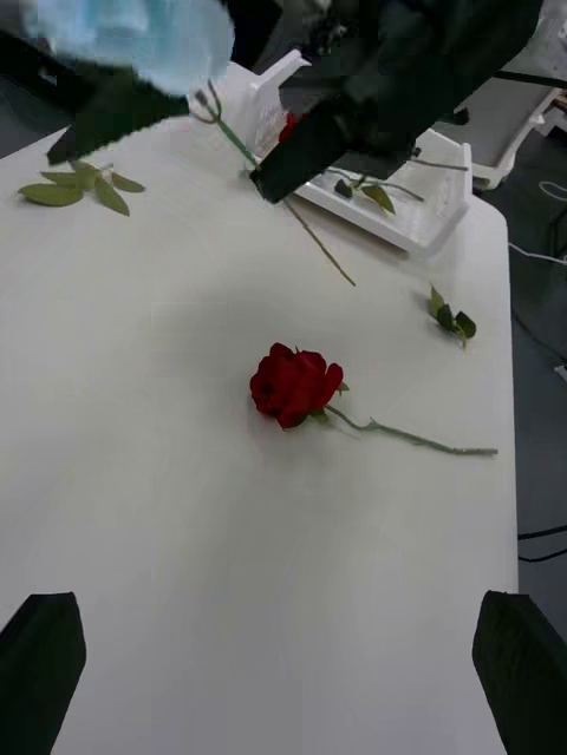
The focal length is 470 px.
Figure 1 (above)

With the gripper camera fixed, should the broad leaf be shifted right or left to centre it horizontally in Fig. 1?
right

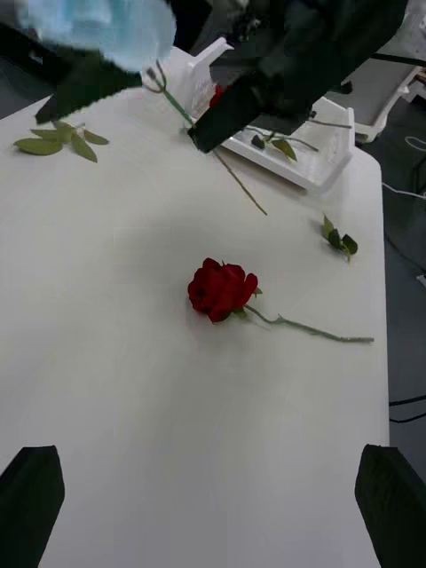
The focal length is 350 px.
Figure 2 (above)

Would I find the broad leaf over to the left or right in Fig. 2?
left

